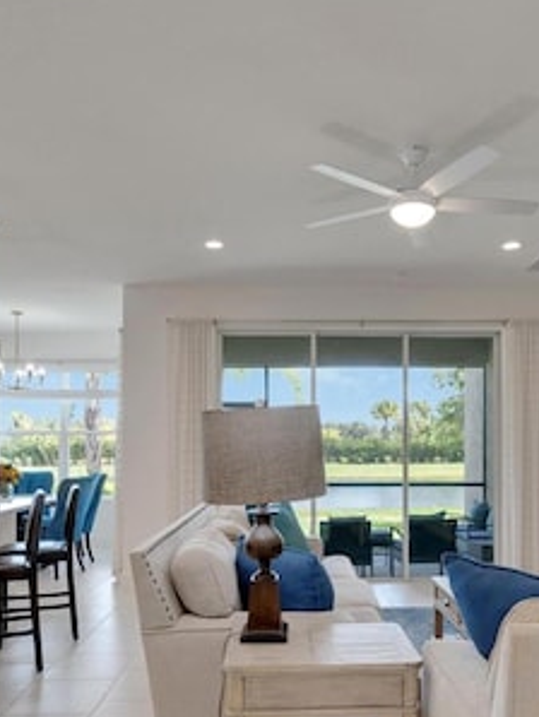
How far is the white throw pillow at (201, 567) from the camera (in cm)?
276.2
